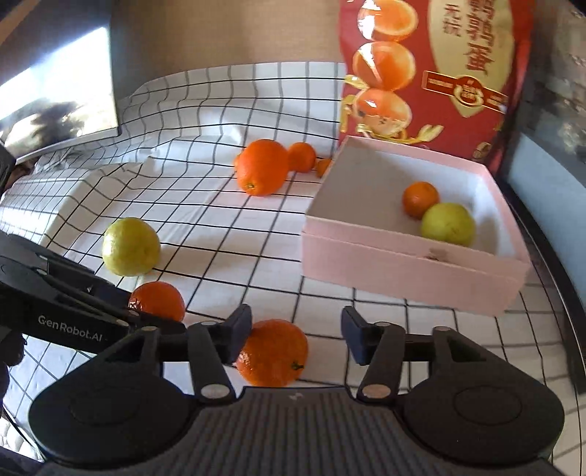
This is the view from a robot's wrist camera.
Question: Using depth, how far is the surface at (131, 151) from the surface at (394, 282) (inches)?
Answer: 20.7 inches

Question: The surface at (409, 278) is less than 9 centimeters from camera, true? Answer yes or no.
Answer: no

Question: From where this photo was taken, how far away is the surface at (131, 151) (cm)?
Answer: 45.3 centimeters

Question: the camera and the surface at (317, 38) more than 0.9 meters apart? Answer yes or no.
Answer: no

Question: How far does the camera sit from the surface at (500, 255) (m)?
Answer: 0.219 meters

